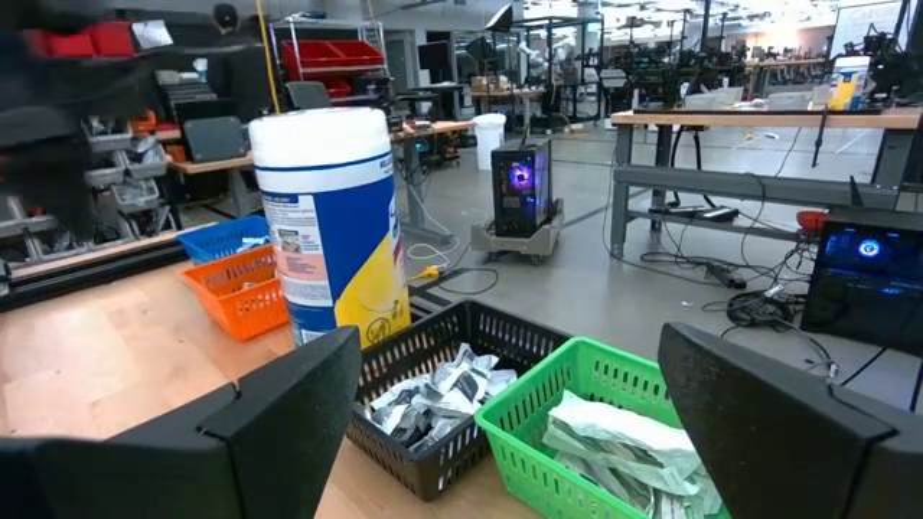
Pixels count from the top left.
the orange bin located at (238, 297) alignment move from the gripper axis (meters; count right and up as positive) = -0.223, -0.130
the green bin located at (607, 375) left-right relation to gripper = right
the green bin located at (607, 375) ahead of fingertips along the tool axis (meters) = 0.172
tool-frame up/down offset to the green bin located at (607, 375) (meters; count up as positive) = -0.127
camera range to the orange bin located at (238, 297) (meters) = 0.436
